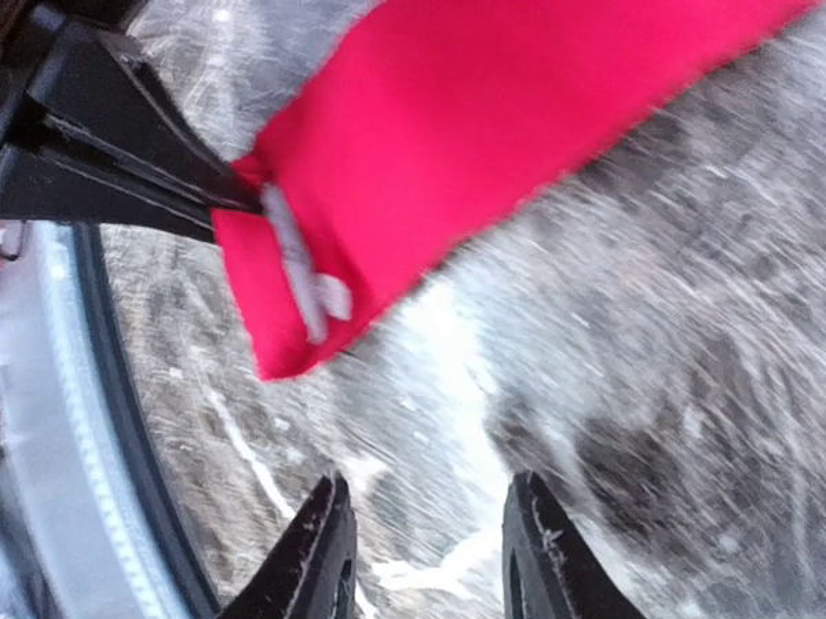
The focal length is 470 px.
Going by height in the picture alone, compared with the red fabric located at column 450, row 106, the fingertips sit lower.
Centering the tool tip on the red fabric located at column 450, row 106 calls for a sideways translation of 0.4cm right.
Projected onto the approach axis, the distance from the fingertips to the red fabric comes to 6.9cm.
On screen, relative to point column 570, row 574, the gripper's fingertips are higher.
